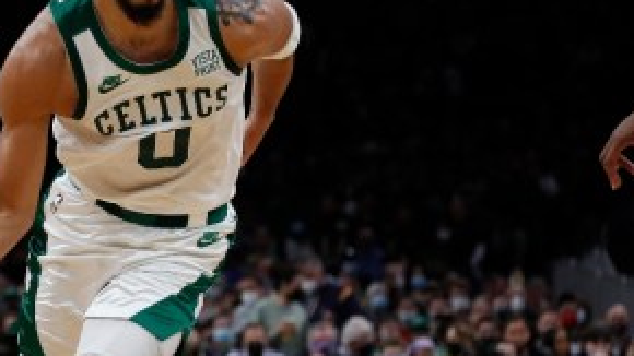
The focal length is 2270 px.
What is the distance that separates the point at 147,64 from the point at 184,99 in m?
0.16

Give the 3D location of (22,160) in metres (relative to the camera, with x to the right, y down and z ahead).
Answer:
(-0.87, -0.05, 6.73)

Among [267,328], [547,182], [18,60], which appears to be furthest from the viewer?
[547,182]

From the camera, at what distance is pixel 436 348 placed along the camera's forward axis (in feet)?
61.0

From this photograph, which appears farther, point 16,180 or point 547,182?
point 547,182

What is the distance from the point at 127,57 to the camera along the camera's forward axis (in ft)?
22.2

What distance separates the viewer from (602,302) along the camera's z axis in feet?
74.4

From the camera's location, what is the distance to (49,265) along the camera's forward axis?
703cm

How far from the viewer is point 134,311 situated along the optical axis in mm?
6711

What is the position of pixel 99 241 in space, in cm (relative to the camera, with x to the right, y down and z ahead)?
(-67, 19, 694)

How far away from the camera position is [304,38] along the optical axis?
29.4m

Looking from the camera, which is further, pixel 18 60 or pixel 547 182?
pixel 547 182

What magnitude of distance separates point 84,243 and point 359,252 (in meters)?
16.6

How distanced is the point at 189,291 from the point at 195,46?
2.45 ft

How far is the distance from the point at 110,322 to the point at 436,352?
11851 mm

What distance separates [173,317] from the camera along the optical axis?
6783mm

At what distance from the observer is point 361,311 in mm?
19282

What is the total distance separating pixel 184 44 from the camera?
6.84 metres

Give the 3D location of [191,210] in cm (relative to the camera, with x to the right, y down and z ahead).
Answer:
(-39, 10, 700)

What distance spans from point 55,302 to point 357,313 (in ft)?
39.6

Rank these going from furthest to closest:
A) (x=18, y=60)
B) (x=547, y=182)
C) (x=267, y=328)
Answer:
(x=547, y=182) → (x=267, y=328) → (x=18, y=60)

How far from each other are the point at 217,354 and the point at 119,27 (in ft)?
37.0
